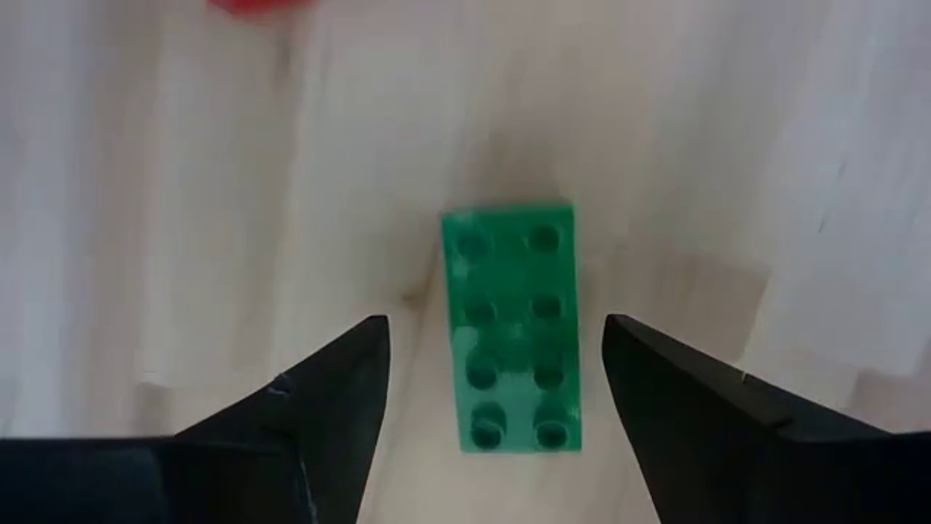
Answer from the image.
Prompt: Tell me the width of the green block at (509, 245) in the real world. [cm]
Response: Something like 3.1 cm.

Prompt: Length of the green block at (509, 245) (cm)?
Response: My estimate is 6.3 cm.

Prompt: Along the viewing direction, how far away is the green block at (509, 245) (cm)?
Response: Roughly 11.6 cm from the viewpoint.

